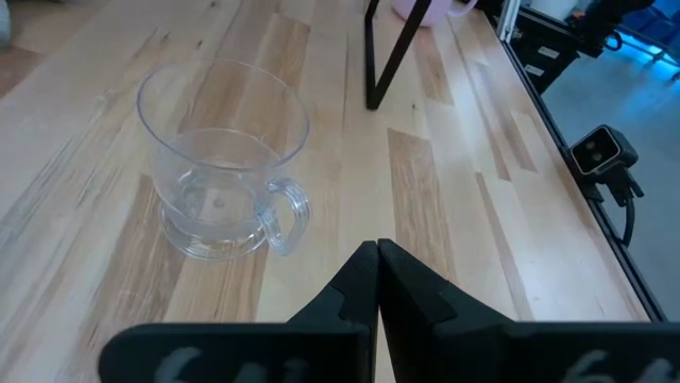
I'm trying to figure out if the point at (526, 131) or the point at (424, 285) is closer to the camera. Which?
point at (424, 285)

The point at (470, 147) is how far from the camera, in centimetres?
35.5

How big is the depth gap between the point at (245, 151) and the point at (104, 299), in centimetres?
8.7

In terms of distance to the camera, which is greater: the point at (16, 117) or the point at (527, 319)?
point at (527, 319)

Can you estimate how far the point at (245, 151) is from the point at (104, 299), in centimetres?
12.7

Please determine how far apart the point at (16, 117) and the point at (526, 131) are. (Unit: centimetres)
47.4

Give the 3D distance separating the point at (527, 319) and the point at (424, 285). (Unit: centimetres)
21.9

